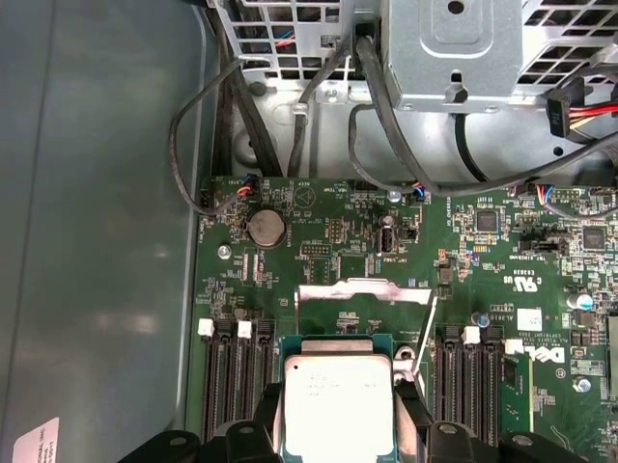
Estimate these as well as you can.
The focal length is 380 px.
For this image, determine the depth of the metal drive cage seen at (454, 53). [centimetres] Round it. 14 cm
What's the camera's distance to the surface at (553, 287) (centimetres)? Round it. 21 cm
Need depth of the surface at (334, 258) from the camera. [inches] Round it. 8 in
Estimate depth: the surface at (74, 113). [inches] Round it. 4 in
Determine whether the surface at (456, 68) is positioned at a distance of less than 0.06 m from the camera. no
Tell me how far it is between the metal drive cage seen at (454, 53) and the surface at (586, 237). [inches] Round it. 5 in
